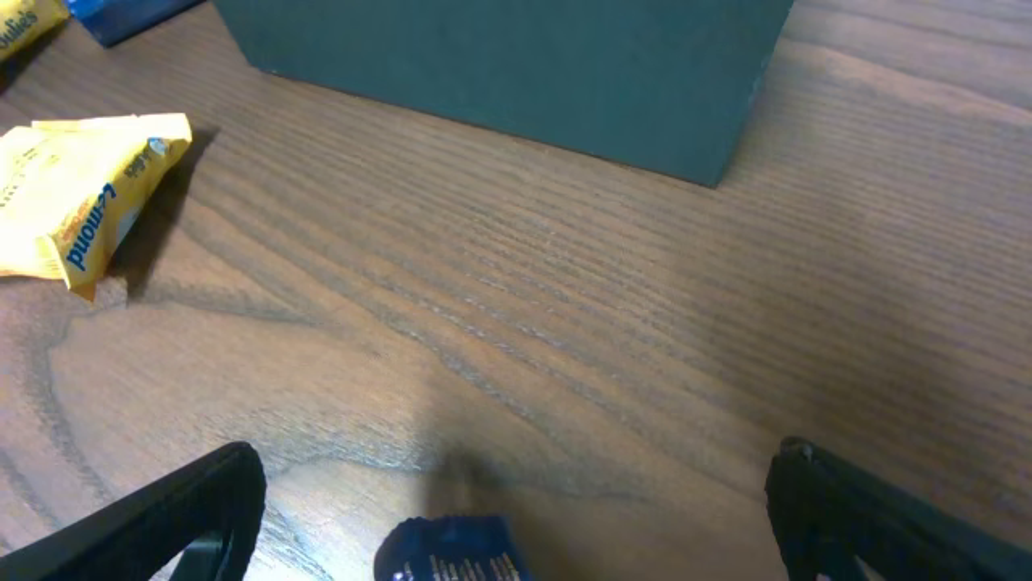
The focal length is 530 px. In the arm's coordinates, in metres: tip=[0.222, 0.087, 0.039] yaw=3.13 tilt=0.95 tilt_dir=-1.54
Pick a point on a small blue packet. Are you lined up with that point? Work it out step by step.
Small blue packet: pixel (453, 547)
Where the gripper would land if lowered straight down: (524, 514)
Gap right in the picture ≈ -0.015 m
Gap up in the picture ≈ -0.009 m
Picture right, in the arm's axes = (cos(yaw), sin(yaw)) = (cos(3.13), sin(3.13)) = (-1.000, 0.012)
Picture up, in the arm's axes = (-sin(yaw), cos(yaw)) = (-0.012, -1.000)
Move = gap right * picture right + gap up * picture up = -0.015 * (-1.000, 0.012) + (-0.009) * (-0.012, -1.000) = (0.015, 0.009) m
Goal = tip + move = (0.222, 0.087) + (0.015, 0.009) = (0.237, 0.096) m
Distance to move = sqrt(0.015^2 + 0.009^2) = 0.017 m
Lined up (within 0.02 m)? 0.017 < 0.02, so yes
